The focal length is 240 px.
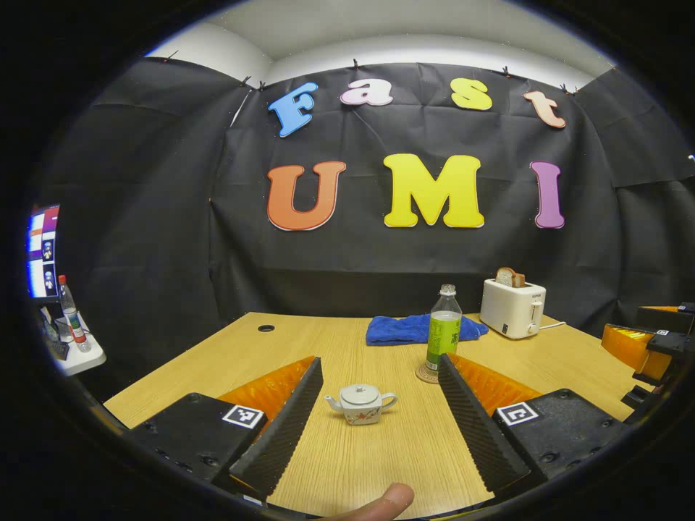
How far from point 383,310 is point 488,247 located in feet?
1.435

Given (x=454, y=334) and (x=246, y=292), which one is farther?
(x=246, y=292)

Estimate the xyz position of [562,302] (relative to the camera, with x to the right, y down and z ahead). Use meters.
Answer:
(0.785, 0.174, 0.567)

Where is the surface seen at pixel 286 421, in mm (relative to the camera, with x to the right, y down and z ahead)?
(-30, 80, 76)

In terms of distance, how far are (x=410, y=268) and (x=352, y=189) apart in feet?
1.218

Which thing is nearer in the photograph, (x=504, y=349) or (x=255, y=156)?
(x=504, y=349)

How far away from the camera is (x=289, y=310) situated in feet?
2.726

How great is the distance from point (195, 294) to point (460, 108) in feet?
4.439

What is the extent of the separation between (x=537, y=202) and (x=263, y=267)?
105.6 centimetres

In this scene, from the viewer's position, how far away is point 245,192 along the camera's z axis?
2.771ft

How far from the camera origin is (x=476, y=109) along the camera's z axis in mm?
657

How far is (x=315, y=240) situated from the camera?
796 mm

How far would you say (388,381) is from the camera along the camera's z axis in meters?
0.380

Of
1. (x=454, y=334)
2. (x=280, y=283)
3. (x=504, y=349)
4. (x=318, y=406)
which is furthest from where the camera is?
(x=280, y=283)

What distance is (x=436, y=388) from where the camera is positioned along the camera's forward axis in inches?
13.25

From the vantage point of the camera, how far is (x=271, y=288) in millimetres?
833

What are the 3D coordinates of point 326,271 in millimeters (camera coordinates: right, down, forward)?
(-71, 43, 781)

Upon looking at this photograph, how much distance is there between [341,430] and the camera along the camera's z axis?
0.806ft

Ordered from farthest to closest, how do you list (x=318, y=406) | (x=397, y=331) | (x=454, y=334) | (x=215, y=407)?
(x=397, y=331)
(x=454, y=334)
(x=318, y=406)
(x=215, y=407)

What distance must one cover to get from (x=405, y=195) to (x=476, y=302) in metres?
0.498

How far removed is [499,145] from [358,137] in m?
0.556

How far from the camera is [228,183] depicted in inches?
33.19

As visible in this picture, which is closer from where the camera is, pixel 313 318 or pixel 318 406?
pixel 318 406
